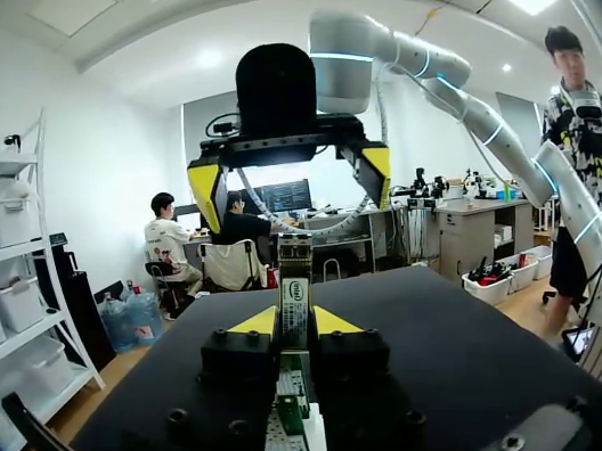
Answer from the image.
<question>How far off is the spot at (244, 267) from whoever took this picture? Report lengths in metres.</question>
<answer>1.83</answer>
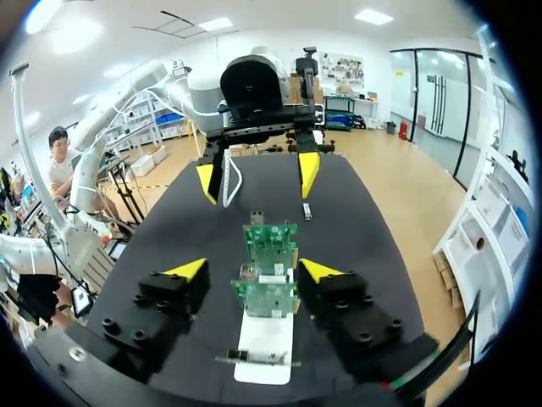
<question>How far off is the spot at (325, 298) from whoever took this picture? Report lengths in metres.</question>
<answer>0.07</answer>
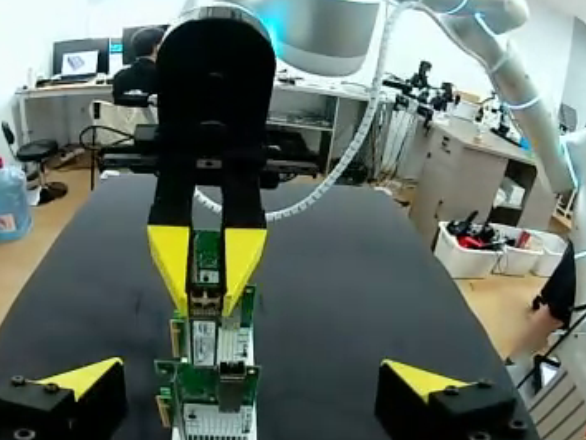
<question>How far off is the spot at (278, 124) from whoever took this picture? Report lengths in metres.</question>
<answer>2.67</answer>
